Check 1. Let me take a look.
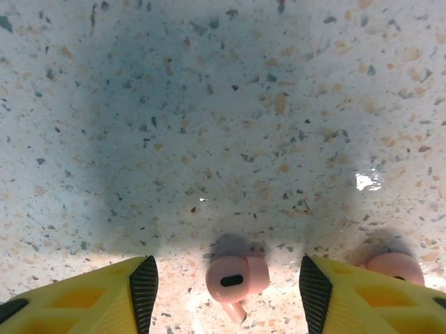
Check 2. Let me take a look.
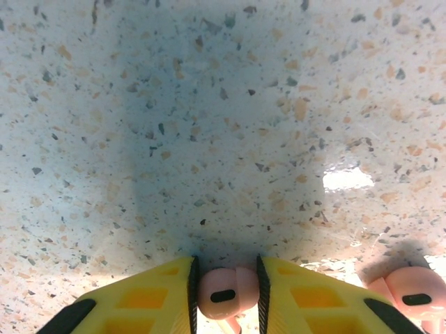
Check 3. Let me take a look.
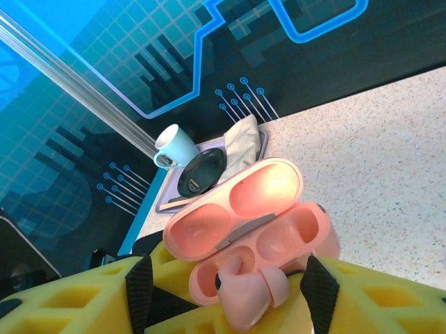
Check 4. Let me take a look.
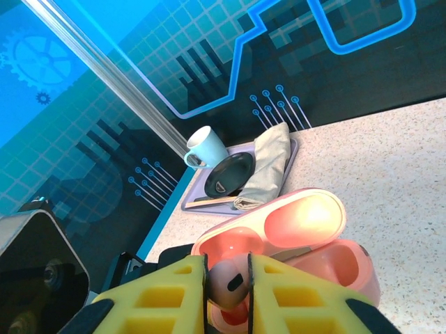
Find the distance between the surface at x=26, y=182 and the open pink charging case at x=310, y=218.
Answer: 703 mm
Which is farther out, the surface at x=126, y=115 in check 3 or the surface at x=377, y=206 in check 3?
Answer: the surface at x=126, y=115 in check 3
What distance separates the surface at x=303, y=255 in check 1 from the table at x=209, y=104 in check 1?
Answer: 61 mm
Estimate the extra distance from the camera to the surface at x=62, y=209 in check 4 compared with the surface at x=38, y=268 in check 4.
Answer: 566 mm
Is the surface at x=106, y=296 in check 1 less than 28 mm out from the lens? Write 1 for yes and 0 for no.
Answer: 0
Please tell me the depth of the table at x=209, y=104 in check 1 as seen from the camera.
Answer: 77 mm
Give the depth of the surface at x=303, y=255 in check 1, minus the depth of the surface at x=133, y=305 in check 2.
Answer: 27 mm
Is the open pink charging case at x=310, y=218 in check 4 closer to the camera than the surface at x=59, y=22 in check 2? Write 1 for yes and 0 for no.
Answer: 0
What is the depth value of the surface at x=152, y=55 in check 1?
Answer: 73 mm
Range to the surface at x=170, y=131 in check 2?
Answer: 74 mm
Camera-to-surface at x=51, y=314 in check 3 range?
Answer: 58 mm
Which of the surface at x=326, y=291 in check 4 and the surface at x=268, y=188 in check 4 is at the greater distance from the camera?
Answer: the surface at x=268, y=188 in check 4
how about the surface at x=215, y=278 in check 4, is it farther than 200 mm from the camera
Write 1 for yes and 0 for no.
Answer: 0
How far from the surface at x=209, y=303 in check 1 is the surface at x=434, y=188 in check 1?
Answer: 89 mm
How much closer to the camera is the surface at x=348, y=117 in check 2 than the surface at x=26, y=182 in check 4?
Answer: 543 mm
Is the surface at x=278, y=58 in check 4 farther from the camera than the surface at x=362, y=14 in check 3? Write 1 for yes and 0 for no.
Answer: 1
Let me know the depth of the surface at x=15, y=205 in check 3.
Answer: 603 mm
